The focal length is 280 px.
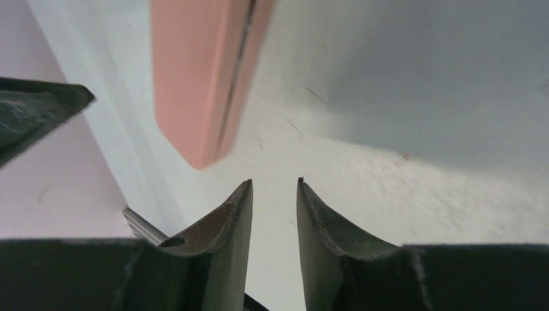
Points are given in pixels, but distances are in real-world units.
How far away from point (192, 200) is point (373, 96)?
27.5 centimetres

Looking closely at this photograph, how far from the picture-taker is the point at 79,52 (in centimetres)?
38.3

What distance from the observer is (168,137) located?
23.6 cm

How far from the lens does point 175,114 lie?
209 mm

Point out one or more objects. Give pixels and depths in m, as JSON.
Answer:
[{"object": "case", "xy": [201, 72], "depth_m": 0.165}]

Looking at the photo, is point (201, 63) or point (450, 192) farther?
point (201, 63)

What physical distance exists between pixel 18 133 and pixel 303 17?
0.504ft

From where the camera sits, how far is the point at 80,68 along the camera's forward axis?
16.27 inches

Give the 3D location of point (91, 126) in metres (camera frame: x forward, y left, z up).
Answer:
(0.516, 0.345, 0.055)

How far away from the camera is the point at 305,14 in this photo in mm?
140

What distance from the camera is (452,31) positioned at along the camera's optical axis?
104mm

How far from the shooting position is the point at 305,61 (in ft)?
0.50

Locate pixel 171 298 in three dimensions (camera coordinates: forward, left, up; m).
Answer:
(0.041, 0.016, -0.021)

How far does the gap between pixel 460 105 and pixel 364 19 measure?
0.06m

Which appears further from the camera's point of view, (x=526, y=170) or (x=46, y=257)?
(x=526, y=170)

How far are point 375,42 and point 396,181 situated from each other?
71mm

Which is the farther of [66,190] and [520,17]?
[66,190]

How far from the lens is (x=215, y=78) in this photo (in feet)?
0.53
